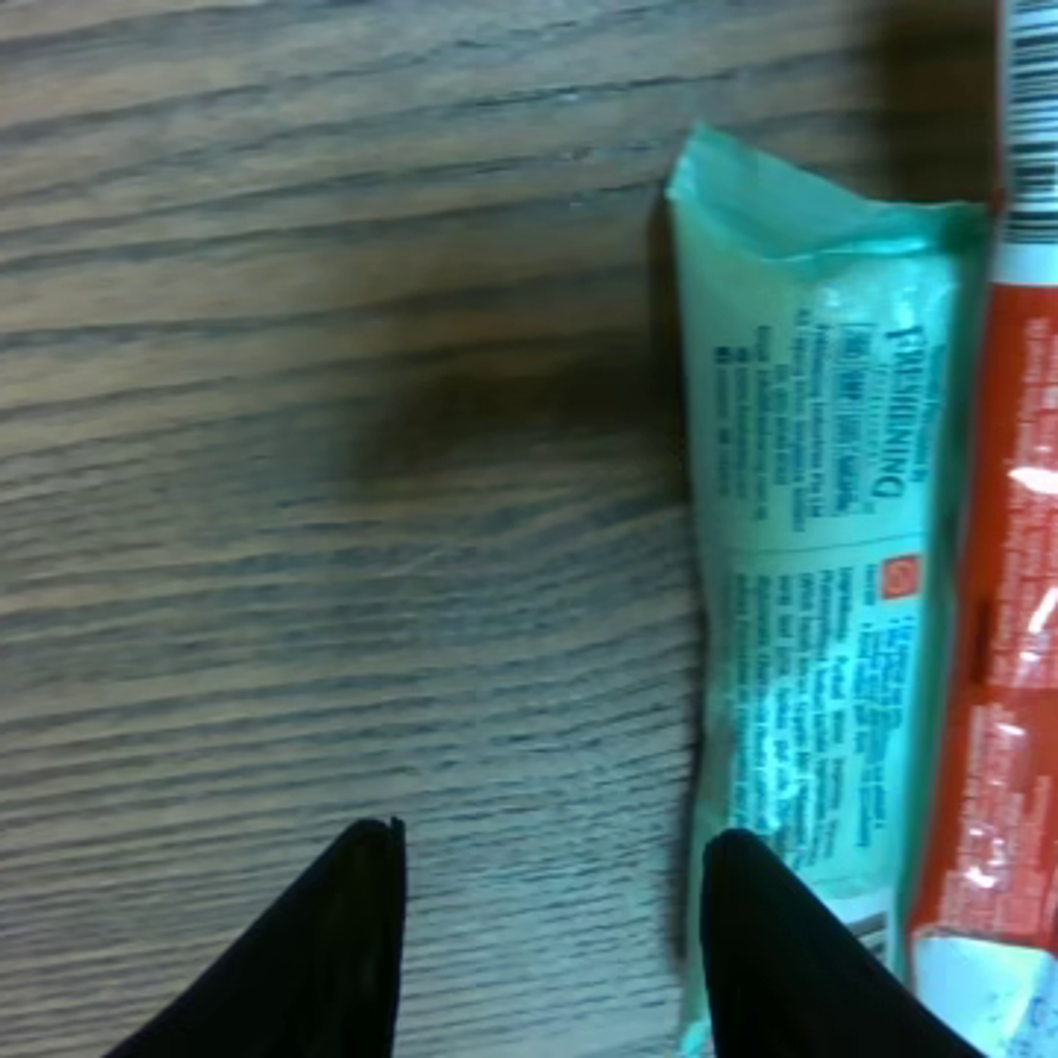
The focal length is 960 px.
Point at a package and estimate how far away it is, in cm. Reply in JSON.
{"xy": [827, 277], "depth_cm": 10.0}
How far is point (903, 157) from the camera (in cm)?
12.0
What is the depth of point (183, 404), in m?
0.126
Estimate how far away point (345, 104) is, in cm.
11.7
